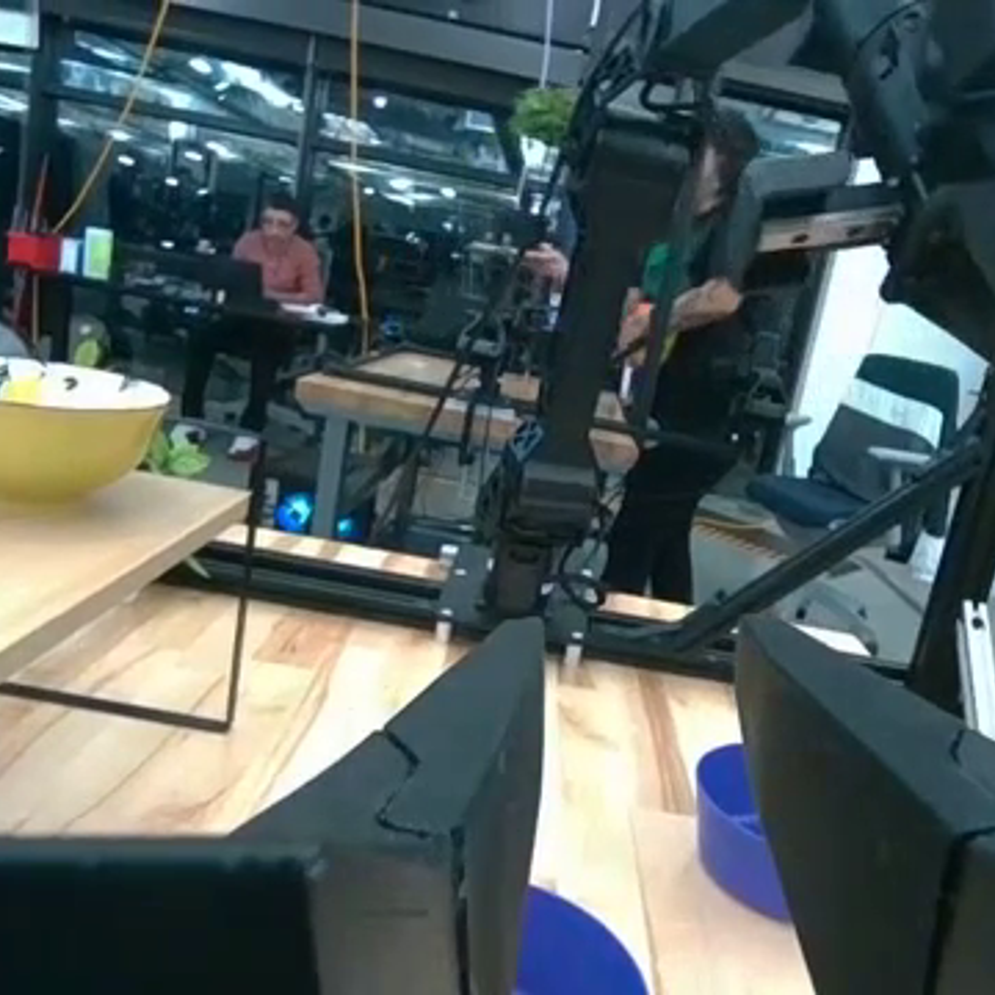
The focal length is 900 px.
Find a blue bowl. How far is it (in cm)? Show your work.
Position in the image: (736, 858)
Opposite edges: (707, 756), (750, 908)
Size in the image = sqrt((750 - 707)^2 + (908 - 756)^2) = 158 px
Physical size: about 9.2 cm
Distance from the camera = focal length * physical size / size in the image = 900 * 9.2 / 158 = 52.4 cm
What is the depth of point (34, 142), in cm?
393.3
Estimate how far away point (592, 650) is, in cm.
78.0
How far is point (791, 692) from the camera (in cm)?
8.7
